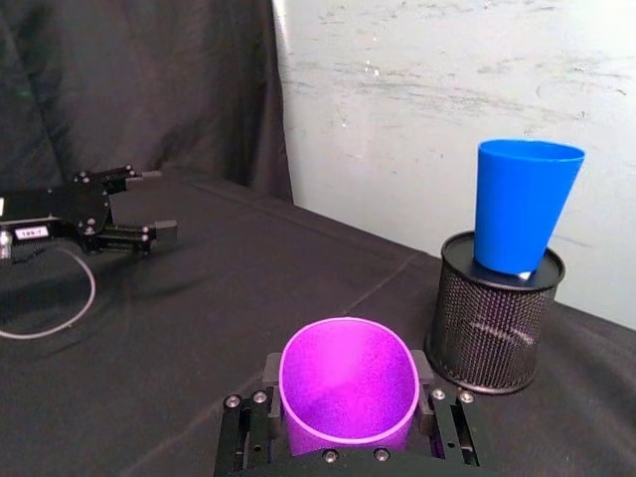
Length of the blue cup @ 523,206 (longest side) (inches)? Round it. Leave out the unit.
Answer:
4
Please compute the straight-line distance between the blue cup @ 523,206 and the purple cup @ 346,391. Answer in inches. Round it. Leave out the unit.
Answer:
6
depth from camera for the purple cup @ 346,391
Answer in inches. Round it. Leave out the unit.
Answer:
7
